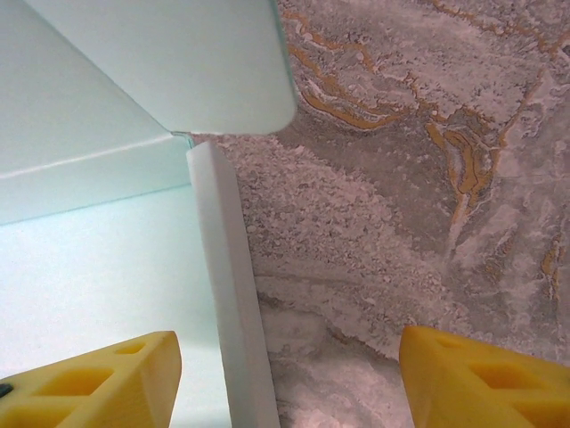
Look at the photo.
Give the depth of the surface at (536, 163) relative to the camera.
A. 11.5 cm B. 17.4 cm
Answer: A
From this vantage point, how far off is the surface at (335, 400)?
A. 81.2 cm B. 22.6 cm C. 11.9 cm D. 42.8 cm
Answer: C
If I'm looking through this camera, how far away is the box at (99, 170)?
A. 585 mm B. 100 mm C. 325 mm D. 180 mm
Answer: B
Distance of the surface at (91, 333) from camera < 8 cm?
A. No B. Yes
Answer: A
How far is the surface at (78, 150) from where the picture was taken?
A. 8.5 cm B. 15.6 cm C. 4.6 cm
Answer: A
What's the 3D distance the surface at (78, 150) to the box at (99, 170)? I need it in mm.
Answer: 15 mm
